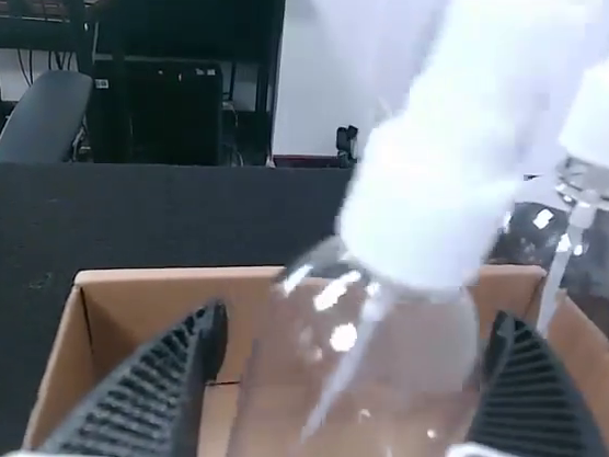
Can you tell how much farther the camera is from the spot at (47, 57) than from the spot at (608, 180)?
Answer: 1.32 m
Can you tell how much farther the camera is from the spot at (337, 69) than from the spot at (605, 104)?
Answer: 1.27 m
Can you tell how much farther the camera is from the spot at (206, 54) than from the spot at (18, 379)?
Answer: 1.25 m
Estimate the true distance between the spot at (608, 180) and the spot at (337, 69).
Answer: 1.33 m
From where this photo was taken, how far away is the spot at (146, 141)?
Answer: 1.43 m
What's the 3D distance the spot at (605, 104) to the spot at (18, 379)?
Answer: 0.19 m
